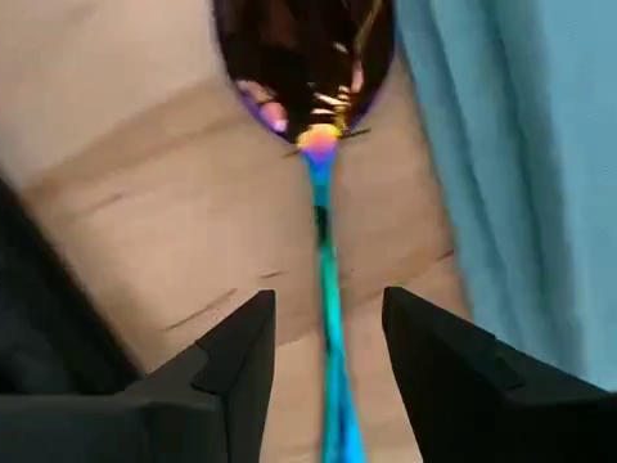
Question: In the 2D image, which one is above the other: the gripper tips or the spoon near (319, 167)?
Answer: the spoon near (319, 167)

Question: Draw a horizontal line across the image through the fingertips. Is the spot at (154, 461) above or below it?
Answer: below

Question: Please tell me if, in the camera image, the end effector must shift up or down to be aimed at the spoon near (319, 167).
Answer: up

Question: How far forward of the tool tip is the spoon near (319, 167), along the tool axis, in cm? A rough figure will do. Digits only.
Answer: 3

